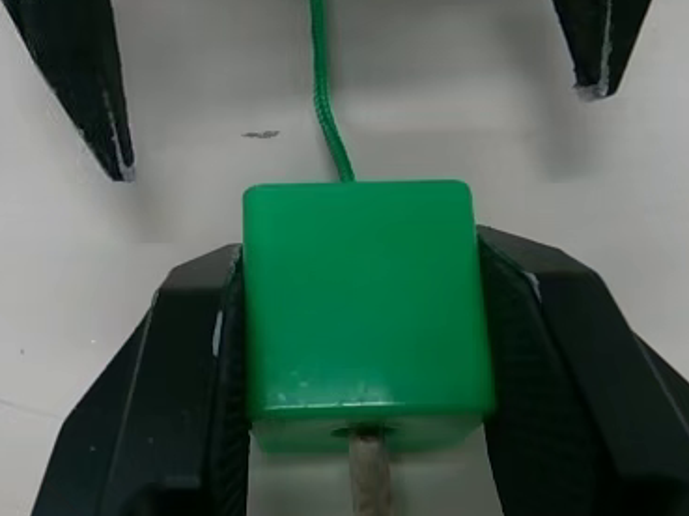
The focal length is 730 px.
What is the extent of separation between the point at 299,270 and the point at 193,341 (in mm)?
19

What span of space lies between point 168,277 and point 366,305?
0.073 feet

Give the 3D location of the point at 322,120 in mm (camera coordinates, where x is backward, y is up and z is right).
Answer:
(-117, 22, -4)

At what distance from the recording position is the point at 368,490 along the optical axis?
9.3 centimetres

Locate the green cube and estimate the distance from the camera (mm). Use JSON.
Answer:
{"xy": [365, 309], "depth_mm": 84}

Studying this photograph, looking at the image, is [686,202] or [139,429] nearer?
[139,429]

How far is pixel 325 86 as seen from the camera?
0.119 meters

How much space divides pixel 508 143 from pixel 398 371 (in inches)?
2.06

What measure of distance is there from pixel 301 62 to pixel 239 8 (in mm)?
16

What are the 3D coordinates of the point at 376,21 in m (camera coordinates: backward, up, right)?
(-0.124, 0.041, 0.005)

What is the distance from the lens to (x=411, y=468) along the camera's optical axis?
0.320 ft

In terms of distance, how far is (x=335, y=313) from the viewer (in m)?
0.083

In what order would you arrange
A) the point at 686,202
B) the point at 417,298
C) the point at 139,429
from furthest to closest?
1. the point at 686,202
2. the point at 417,298
3. the point at 139,429

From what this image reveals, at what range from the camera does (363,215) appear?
0.287 ft

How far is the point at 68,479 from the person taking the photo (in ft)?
0.197

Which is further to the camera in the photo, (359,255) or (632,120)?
(632,120)

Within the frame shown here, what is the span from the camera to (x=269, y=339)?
8.1 cm

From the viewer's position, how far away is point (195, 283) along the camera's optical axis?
77mm
